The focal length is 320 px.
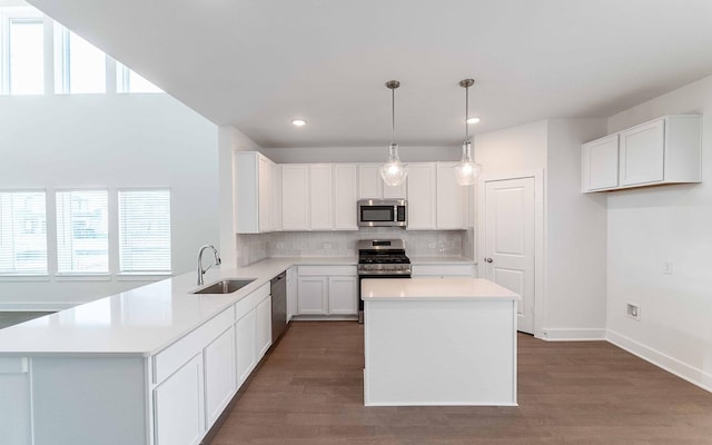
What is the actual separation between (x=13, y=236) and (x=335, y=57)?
269 inches

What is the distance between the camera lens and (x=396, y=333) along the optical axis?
249 centimetres

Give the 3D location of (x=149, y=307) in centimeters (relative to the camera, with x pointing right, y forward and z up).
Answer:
(-140, 217, -58)

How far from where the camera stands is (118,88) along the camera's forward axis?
570 centimetres

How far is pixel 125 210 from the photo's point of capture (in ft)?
18.5

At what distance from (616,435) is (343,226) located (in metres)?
3.62

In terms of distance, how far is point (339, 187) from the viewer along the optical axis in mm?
4859

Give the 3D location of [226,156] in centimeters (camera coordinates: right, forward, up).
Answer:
(-159, 393, 81)

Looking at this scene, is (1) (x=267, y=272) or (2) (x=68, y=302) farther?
(2) (x=68, y=302)

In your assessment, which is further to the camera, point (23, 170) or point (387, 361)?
point (23, 170)

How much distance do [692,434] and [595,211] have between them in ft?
7.58

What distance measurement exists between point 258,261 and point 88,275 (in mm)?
3376

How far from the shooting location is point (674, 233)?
296cm

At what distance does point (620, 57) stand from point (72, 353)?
149 inches

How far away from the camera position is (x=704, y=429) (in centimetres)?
220

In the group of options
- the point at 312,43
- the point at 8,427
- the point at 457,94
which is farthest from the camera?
the point at 457,94

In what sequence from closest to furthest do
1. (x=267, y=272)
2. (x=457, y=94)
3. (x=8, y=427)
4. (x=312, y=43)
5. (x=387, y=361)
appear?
(x=8, y=427) → (x=312, y=43) → (x=387, y=361) → (x=457, y=94) → (x=267, y=272)

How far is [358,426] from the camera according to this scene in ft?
7.38

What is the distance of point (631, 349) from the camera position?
11.3 feet

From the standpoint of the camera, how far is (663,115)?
307 centimetres

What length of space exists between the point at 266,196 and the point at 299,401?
2578 mm

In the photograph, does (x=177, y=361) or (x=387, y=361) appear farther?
(x=387, y=361)

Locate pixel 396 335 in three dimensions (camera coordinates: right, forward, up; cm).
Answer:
(32, 249, -88)
